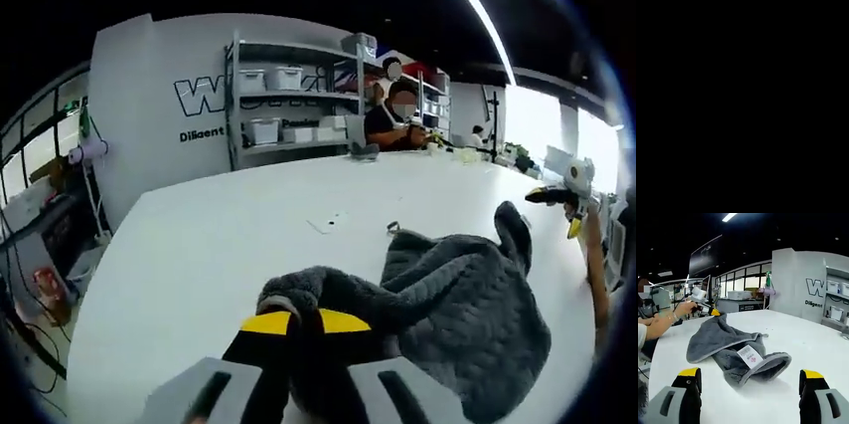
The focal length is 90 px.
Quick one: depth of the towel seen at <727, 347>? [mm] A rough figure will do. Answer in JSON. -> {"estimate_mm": 272}
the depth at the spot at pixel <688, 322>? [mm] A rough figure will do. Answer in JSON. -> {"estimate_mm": 601}
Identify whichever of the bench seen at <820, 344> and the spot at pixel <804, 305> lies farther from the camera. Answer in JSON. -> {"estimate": "spot at pixel <804, 305>"}
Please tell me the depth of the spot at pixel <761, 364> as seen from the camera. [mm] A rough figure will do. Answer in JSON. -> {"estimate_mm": 139}
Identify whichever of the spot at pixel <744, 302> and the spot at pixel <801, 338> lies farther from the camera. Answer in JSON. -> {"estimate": "spot at pixel <744, 302>"}
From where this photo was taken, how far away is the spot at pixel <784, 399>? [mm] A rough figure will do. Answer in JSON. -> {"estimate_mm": 125}
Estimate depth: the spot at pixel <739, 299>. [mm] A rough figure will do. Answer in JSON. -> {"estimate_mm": 2451}
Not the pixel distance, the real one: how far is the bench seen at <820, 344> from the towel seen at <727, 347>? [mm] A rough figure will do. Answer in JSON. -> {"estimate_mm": 441}
